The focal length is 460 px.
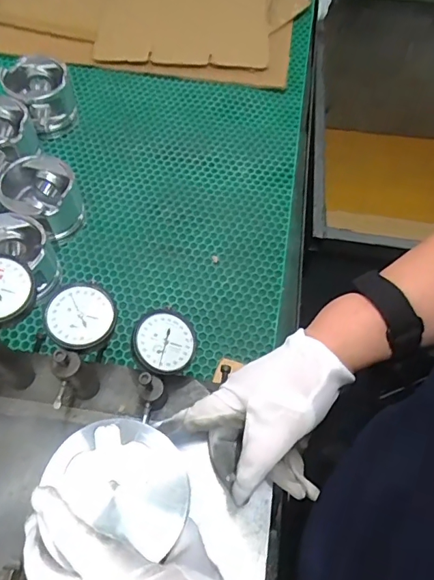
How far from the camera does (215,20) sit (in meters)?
0.99

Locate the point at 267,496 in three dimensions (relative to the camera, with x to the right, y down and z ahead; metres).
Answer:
(0.040, 0.165, 0.363)

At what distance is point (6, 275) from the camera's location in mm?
340

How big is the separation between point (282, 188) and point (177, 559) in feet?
1.88

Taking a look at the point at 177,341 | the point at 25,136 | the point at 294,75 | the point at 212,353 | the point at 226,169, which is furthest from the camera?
the point at 294,75

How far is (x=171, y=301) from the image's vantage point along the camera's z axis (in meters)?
0.61

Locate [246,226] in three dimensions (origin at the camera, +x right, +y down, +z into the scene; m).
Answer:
(0.043, -0.093, 0.672)

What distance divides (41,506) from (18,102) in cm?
60.6

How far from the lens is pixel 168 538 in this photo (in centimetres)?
41.2

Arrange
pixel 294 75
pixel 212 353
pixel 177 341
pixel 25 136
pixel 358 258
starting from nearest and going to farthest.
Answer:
pixel 177 341
pixel 212 353
pixel 25 136
pixel 358 258
pixel 294 75

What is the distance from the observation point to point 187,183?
0.71m

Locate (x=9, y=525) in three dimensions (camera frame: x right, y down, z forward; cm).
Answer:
(-16.3, 18.4, 35.1)

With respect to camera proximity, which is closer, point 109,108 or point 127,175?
point 127,175

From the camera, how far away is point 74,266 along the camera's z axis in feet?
2.06

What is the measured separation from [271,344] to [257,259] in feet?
0.43

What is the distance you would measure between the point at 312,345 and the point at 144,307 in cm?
31.6

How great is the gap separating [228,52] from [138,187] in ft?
1.65

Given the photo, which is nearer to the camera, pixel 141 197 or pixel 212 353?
pixel 212 353

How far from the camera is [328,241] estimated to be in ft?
2.70

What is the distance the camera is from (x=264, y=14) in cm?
94.9

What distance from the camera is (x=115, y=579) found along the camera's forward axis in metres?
0.25

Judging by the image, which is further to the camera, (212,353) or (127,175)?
(127,175)

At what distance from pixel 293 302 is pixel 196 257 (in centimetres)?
14.9
